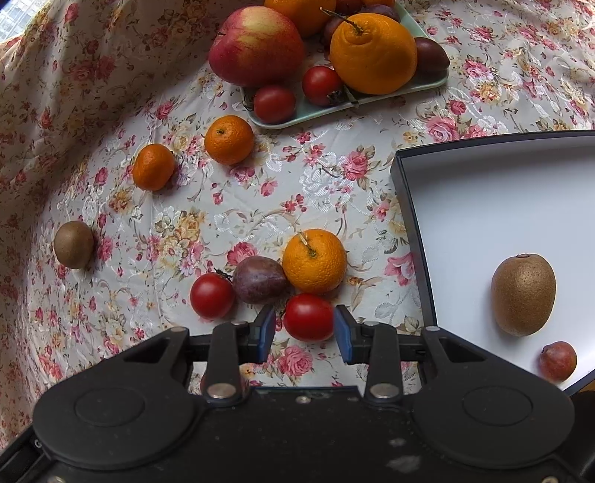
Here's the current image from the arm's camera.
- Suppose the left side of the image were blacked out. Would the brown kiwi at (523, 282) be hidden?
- no
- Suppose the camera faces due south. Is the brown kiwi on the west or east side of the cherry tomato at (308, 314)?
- west
